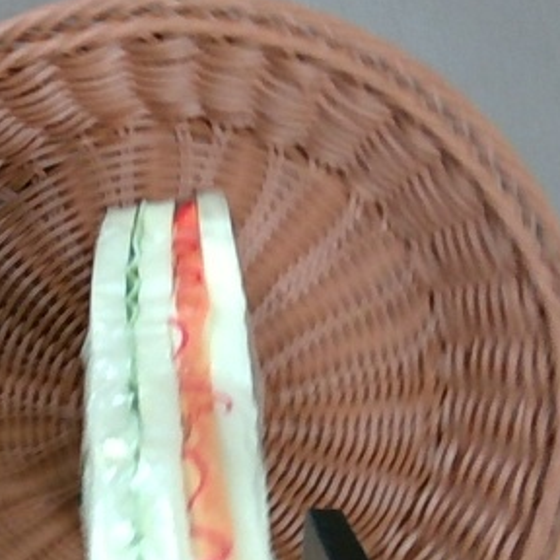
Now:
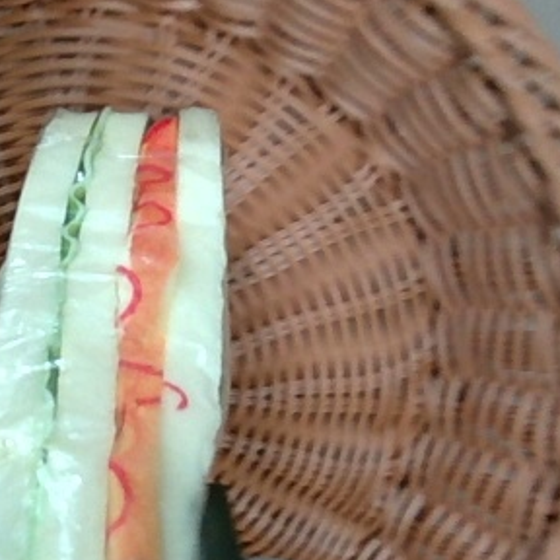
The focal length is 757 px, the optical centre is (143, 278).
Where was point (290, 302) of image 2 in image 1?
[318, 312]
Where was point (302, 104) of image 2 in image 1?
[294, 164]
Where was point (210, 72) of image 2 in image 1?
[221, 156]
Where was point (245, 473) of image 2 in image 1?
[311, 452]
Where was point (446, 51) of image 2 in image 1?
[388, 113]
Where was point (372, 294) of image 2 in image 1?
[379, 294]
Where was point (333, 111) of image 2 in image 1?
[319, 166]
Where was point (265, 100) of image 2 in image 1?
[266, 167]
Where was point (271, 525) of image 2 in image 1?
[340, 492]
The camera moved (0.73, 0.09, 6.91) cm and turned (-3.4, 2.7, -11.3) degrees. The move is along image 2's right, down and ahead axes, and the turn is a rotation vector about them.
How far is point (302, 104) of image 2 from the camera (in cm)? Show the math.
In image 1: (294, 164)
Lens distortion: small
Corrected for the turn = (294, 164) rotated by (3.4, -2.7, 11.3) degrees = (282, 148)
Disparity in y = 148 - 104 = 44 px
Pixels from centre = 148 - 278 = -130 px
Depth = (focal length · move down - pixels from centre · move ahead) / disparity = (757 · 0.09 - (-130) · 6.91) / 44 = (68.13 - (-898.3)) / 44 = 966.43 / 44 = 22.0 cm
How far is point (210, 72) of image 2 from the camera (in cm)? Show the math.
In image 1: (221, 156)
Lens distortion: small
Corrected for the turn = (221, 156) rotated by (3.4, -2.7, 11.3) degrees = (213, 125)
Disparity in y = 125 - 72 = 53 px
Pixels from centre = 125 - 278 = -153 px
Depth = (focal length · move down - pixels from centre · move ahead) / disparity = (757 · 0.09 - (-153) · 6.91) / 53 = (68.13 - (-1057.23)) / 53 = 1125.36 / 53 = 21.2 cm
